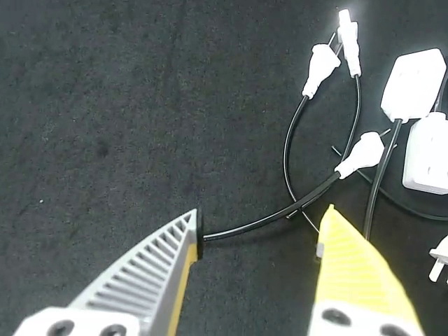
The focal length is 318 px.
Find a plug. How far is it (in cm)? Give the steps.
Location: (364, 150)
Edge pixels: (348, 176), (379, 137)
Span in the image = sqrt((379 - 348)^2 + (176 - 137)^2) = 50 px
Actual span: about 3.4 cm
Depth = focal length * actual span / span in the image = 318 * 3.4 / 50 = 21.6 cm
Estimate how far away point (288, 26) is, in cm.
25.5
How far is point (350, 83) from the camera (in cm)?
24.3
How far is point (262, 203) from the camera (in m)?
0.222
